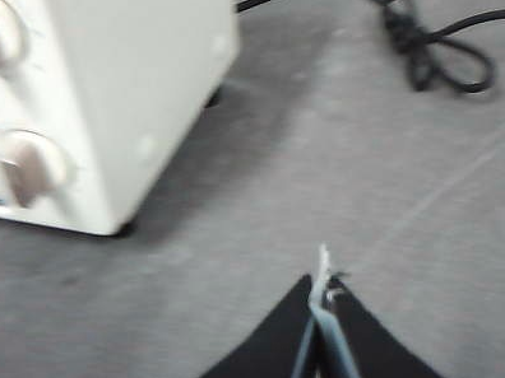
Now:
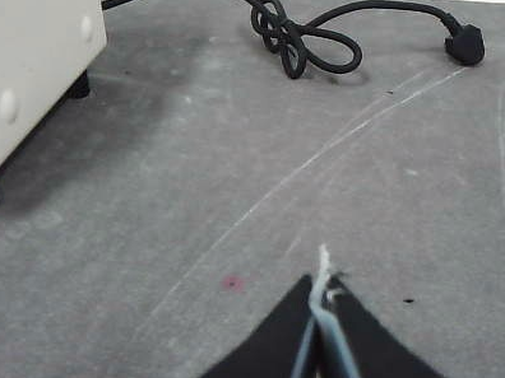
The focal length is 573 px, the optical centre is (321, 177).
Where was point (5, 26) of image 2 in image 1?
[145, 77]
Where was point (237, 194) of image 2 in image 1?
[351, 238]
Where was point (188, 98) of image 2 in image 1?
[309, 112]
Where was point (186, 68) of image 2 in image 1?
[310, 71]
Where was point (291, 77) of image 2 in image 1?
[416, 88]
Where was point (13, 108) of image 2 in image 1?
[151, 151]
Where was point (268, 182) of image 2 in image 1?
[382, 226]
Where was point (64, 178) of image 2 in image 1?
[192, 206]
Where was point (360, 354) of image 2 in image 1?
on the gripper
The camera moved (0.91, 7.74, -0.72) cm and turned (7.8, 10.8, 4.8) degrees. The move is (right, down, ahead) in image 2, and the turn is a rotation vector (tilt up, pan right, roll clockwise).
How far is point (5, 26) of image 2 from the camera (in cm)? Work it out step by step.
In image 1: (145, 77)
Lens distortion: small
Corrected for the turn = (145, 77) rotated by (-7.8, -10.8, -4.8) degrees = (16, 172)
Shift in y = 172 - 26 = 146 px
Pixels from centre = 172 - 177 = -5 px
Depth = (focal length · move down - pixels from centre · move ahead) / shift = (573 · 7.74 - (-5) · (-0.72)) / 146 = (4435.02 - 3.6) / 146 = 4431.42 / 146 = 30.4 cm
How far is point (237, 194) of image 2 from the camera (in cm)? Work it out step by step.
In image 1: (351, 238)
Lens distortion: small
Corrected for the turn = (351, 238) rotated by (-7.8, -10.8, -4.8) degrees = (250, 321)
Shift in y = 321 - 194 = 127 px
Pixels from centre = 321 - 177 = 144 px
Depth = (focal length · move down - pixels from centre · move ahead) / shift = (573 · 7.74 - 144 · (-0.72)) / 127 = (4435.02 - (-103.68)) / 127 = 4538.7 / 127 = 35.7 cm
